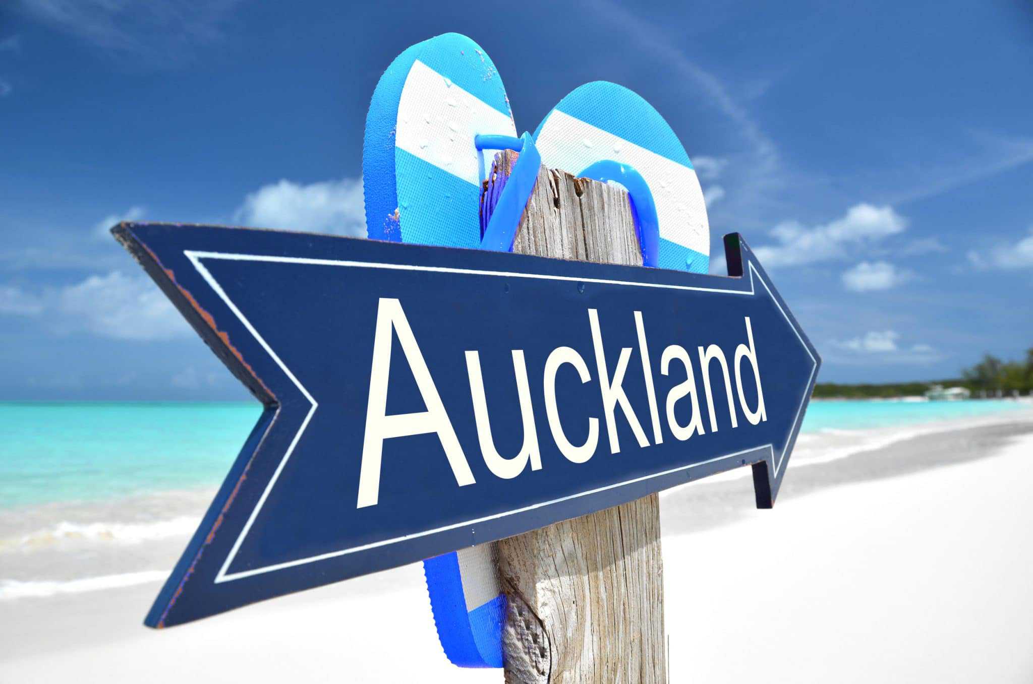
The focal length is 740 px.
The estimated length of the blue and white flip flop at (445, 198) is 28.6 cm.
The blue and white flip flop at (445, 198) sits 33.1 cm from the camera.
